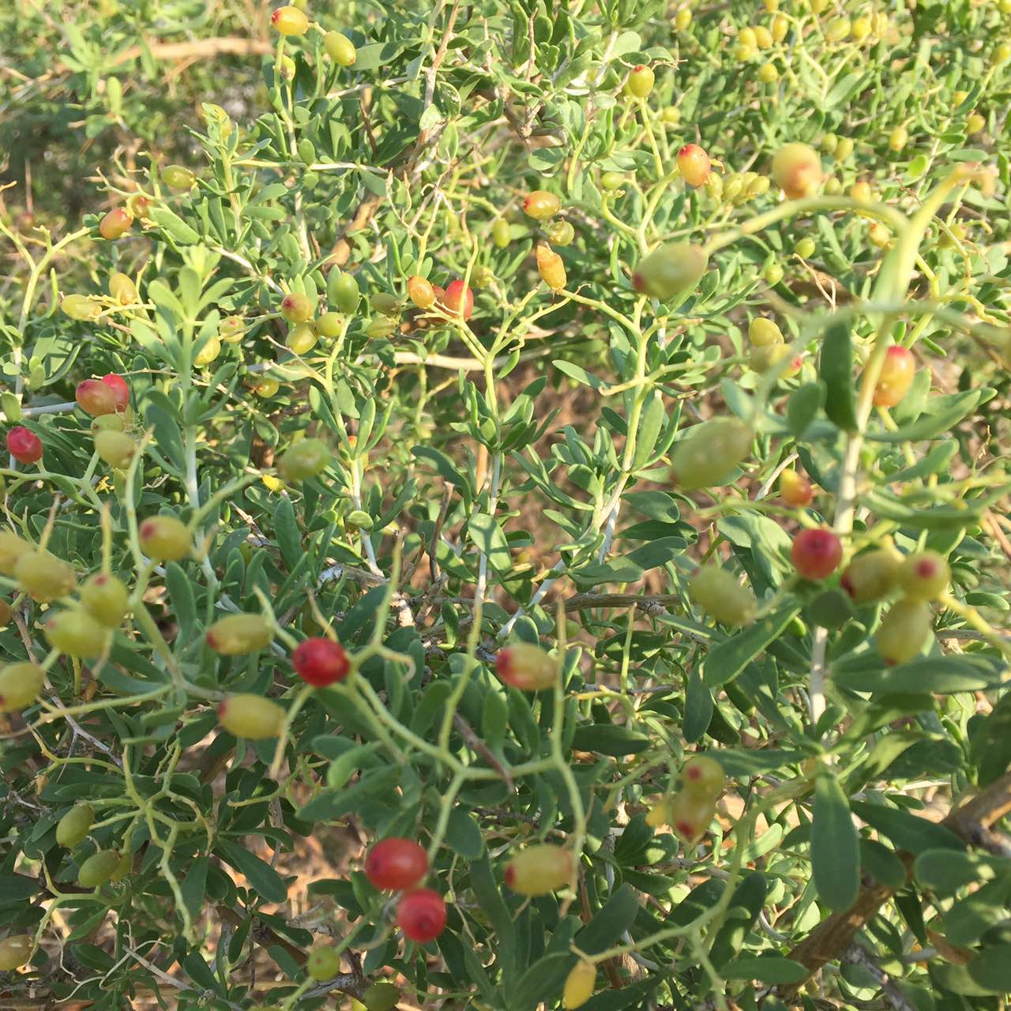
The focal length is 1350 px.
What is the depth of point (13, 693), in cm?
19.5
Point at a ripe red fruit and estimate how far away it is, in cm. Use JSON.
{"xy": [396, 865], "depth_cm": 18.5}
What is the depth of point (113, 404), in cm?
24.9
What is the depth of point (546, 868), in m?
0.190
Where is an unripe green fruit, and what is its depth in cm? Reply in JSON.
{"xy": [711, 453], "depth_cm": 18.5}
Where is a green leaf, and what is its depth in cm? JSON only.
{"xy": [834, 845], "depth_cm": 19.2}
